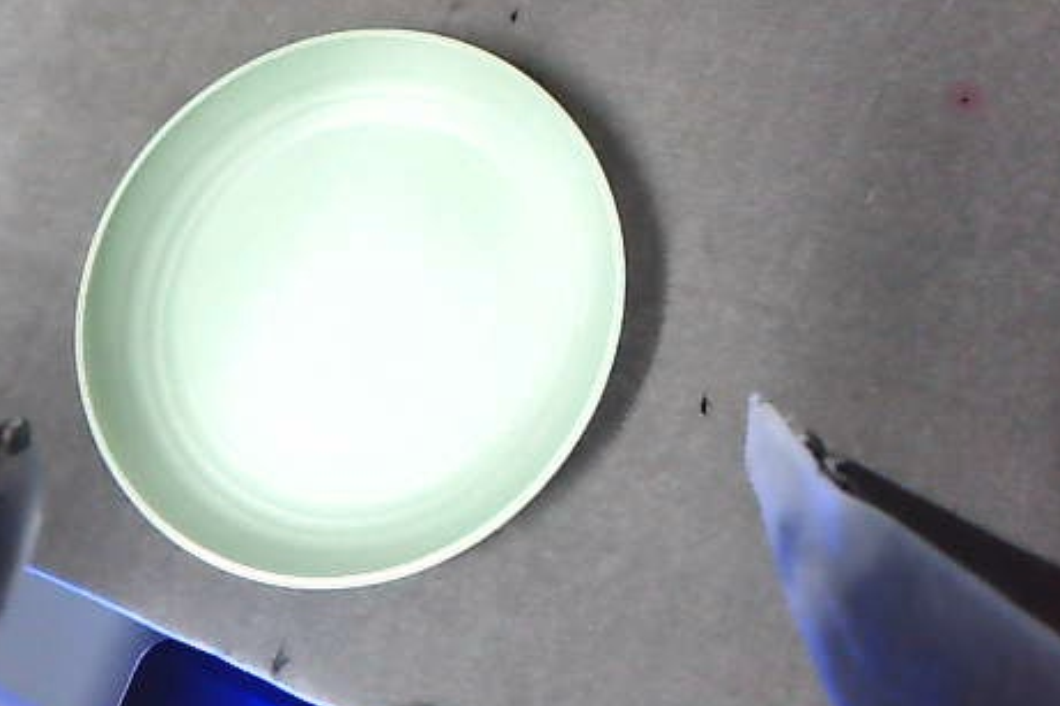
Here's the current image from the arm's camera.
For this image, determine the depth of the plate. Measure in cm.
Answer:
37.3 cm
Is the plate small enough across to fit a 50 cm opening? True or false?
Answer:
true
